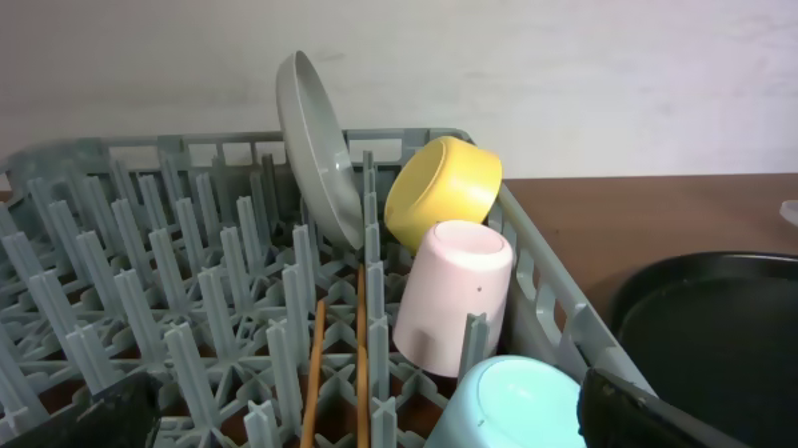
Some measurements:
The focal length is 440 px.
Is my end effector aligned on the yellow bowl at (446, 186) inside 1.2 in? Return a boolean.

false

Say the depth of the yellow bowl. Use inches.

about 13.4 in

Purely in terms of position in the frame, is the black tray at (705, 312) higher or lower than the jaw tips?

higher

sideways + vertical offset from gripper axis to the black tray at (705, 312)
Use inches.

right by 11.1 in, down by 5.6 in

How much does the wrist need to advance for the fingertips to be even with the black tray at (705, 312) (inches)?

about 9.0 in

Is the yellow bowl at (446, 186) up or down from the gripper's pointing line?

down

